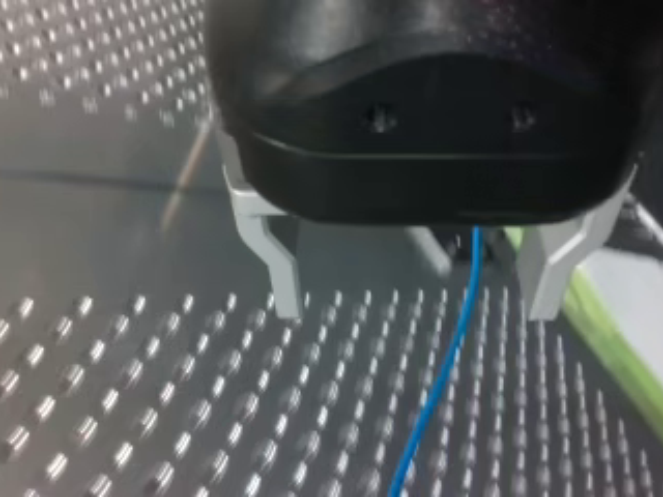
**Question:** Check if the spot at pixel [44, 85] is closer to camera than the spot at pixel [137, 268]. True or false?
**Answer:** false

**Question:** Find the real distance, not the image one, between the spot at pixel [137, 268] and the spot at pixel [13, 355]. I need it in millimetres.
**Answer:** 64

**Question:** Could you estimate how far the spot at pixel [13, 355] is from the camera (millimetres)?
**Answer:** 212

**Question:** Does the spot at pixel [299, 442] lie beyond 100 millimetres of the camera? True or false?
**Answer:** true

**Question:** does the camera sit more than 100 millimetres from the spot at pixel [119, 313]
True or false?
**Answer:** true

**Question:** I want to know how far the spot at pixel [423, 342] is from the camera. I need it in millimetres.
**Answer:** 322

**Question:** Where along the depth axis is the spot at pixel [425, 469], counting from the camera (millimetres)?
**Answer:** 262

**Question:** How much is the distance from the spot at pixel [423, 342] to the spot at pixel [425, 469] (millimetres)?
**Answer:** 75

